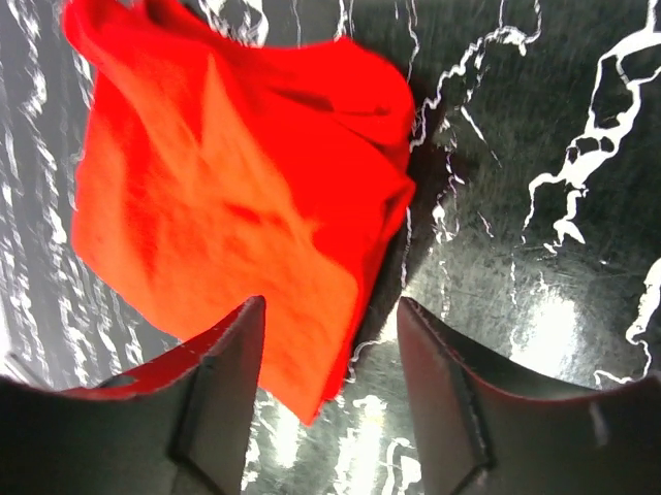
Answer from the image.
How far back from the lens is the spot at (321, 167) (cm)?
17.7 centimetres, roughly.
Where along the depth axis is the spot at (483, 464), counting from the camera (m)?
0.064 metres.
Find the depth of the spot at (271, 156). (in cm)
It's 18.0 centimetres away.
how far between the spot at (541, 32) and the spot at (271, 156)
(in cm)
approx 12.1 centimetres
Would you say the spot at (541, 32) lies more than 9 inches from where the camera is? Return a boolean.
false
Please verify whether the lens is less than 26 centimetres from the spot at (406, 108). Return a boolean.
true
